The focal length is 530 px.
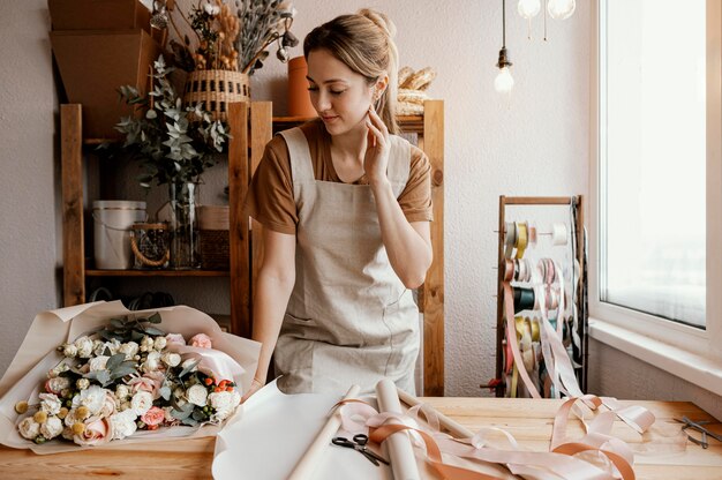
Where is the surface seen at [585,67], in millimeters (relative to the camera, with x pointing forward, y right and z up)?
(2275, 967, 743)

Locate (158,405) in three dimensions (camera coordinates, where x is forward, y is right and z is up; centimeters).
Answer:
(81, -31, -25)

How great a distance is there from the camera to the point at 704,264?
4.69 feet

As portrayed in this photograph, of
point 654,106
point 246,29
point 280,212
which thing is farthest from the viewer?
point 246,29

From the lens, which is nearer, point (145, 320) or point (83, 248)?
point (145, 320)

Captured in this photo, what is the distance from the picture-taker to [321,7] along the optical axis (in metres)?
2.32

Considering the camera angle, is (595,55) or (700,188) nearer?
(700,188)

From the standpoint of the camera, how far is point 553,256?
7.61 ft

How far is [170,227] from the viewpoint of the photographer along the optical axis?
207cm

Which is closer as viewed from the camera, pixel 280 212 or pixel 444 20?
pixel 280 212

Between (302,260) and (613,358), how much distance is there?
1176 millimetres

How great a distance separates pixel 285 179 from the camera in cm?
142

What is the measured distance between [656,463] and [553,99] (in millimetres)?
1832

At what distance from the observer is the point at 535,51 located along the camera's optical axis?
7.54ft

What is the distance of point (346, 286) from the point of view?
4.75 ft

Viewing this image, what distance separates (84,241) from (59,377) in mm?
1587

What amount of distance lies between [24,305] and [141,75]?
1022 millimetres

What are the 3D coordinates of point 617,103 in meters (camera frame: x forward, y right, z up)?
(2.09, 1.01, 0.54)

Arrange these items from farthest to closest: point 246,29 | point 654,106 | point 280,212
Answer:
point 246,29, point 654,106, point 280,212

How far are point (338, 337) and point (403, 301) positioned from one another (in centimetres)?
23

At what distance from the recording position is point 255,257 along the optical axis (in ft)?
6.38

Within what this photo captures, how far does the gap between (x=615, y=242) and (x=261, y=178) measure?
1.46 m

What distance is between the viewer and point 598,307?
2.17 meters
